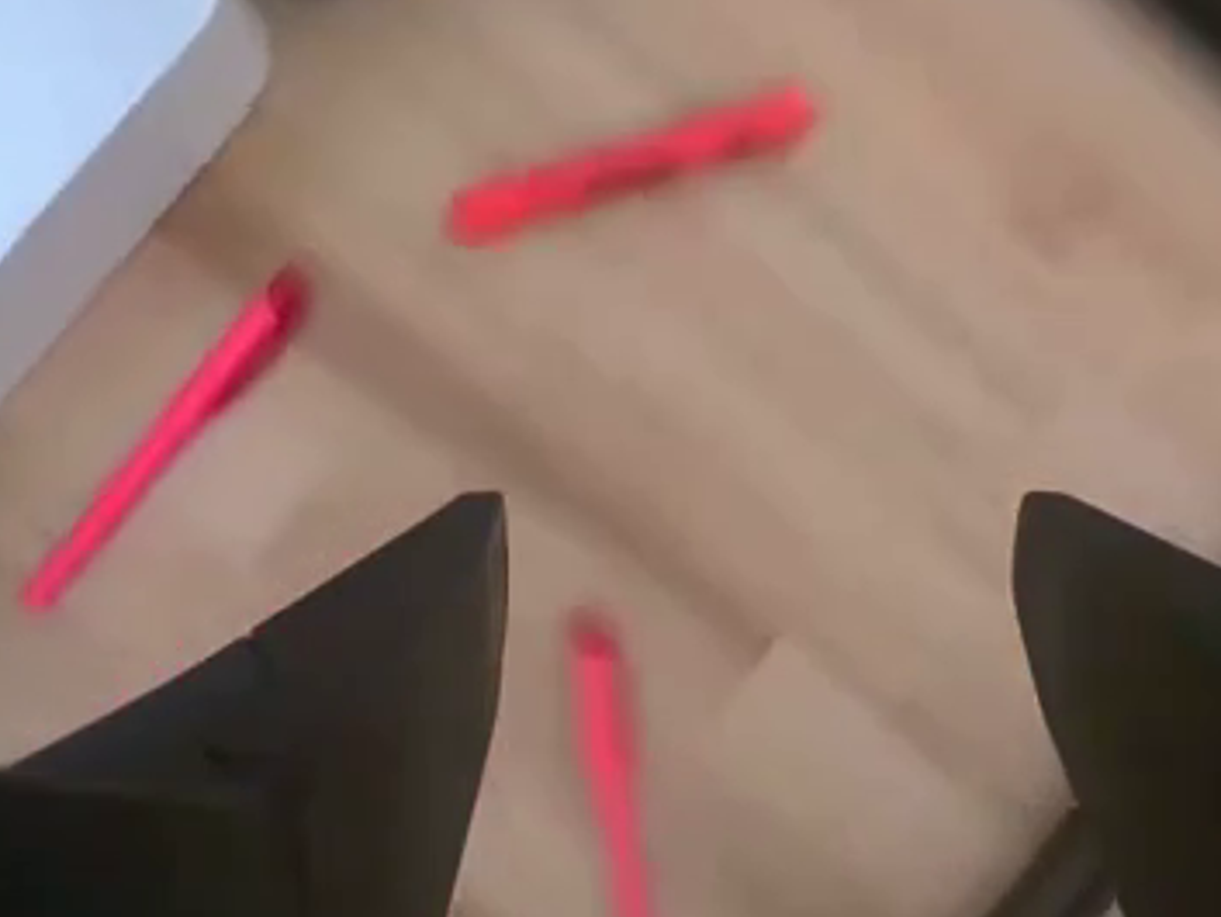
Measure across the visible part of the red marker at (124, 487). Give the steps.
Actual span ~ 13.6 cm
Edges: (24, 603), (302, 285)
Apparent span = sqrt((302 - 24)**2 + (603 - 285)**2) = 422 px
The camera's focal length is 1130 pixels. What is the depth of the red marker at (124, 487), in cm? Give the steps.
Distance from the camera = focal length * actual span / apparent span = 1130 * 13.6 / 422 = 36.4 cm
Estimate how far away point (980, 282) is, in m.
0.383
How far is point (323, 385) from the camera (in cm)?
37.0
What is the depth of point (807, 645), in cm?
37.8
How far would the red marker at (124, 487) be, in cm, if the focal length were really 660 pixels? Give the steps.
Distance from the camera = focal length * actual span / apparent span = 660 * 13.6 / 422 = 21.3 cm
